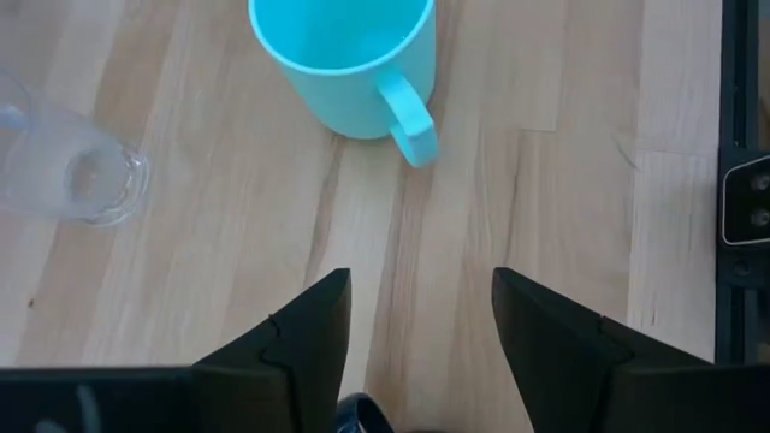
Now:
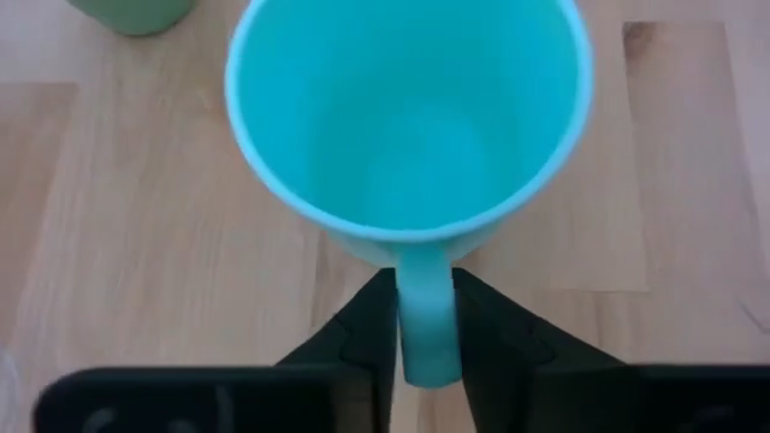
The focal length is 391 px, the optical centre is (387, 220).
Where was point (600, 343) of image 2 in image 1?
[515, 163]
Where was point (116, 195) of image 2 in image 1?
[209, 54]
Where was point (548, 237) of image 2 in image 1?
[491, 97]
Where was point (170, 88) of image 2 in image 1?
out of view
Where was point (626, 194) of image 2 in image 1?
[549, 73]
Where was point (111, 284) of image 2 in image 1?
[204, 109]
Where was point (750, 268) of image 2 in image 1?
[622, 125]
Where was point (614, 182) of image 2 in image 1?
[543, 64]
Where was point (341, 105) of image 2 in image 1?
out of view
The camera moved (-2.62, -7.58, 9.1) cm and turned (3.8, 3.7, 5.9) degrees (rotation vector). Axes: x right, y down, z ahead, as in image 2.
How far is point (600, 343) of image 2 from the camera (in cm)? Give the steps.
Match in image 1: (515, 163)
Lens distortion: small
With the camera's turn undone = (515, 163) rotated by (-3.8, -3.7, -5.9) degrees = (482, 179)
Shift in y = 179 − 343 = -164 px
Pixels from centre = 179 − 220 = -41 px
Depth = (focal length × move down − pixels from centre × move ahead) ÷ shift = (391 × (-7.58) − (-41) × 9.1) ÷ (-164) = (-2963.78 − (-373.1)) ÷ (-164) = -2590.68 ÷ (-164) = 15.8 cm
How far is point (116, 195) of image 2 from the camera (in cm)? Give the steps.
Match in image 1: (209, 54)
Lens distortion: small
With the camera's turn undone = (209, 54) rotated by (-3.8, -3.7, -5.9) degrees = (167, 99)
Shift in y = 99 − 195 = -96 px
Pixels from centre = 99 − 220 = -121 px
Depth = (focal length × move down − pixels from centre × move ahead) ÷ shift = (391 × (-7.58) − (-121) × 9.1) ÷ (-96) = (-2963.78 − (-1101.1)) ÷ (-96) = -1862.68 ÷ (-96) = 19.4 cm
